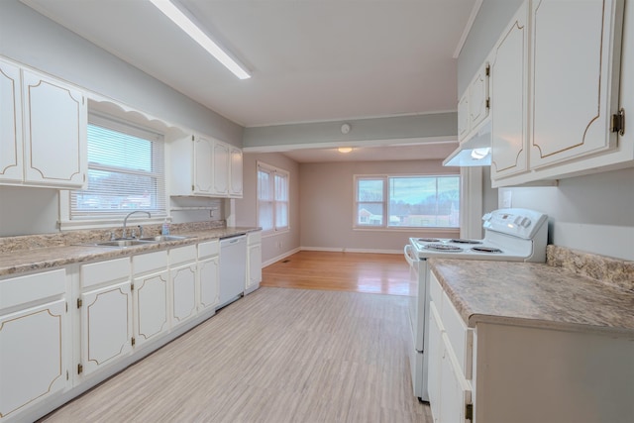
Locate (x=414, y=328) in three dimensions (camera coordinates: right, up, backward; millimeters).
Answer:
(652, -781, -1819)

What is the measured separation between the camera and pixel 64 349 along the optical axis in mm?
1643

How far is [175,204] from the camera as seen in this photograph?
3334 mm

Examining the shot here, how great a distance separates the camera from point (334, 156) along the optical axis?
6.42 meters

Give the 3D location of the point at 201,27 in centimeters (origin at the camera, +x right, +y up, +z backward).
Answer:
(-81, 129, -191)

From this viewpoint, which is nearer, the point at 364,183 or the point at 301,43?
the point at 301,43

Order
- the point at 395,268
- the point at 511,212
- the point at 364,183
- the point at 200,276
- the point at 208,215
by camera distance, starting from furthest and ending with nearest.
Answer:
the point at 364,183
the point at 395,268
the point at 208,215
the point at 200,276
the point at 511,212

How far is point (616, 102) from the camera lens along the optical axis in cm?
73

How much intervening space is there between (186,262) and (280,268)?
9.35ft

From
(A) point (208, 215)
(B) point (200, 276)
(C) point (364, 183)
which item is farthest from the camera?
(C) point (364, 183)

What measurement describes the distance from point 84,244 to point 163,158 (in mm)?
1348

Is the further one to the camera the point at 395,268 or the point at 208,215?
the point at 395,268

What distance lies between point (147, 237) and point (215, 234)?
26.5 inches

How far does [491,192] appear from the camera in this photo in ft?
9.30

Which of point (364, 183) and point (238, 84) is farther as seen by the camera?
point (364, 183)

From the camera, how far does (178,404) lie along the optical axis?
170cm

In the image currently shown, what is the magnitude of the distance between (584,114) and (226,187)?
12.0 feet

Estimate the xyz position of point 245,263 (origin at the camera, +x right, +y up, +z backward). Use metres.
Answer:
(-0.97, -0.70, -3.69)

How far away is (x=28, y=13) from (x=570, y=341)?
3.26 m

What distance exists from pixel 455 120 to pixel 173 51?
3300 mm

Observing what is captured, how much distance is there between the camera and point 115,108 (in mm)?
2418

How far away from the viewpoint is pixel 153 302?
225cm

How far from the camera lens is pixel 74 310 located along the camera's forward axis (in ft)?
5.58
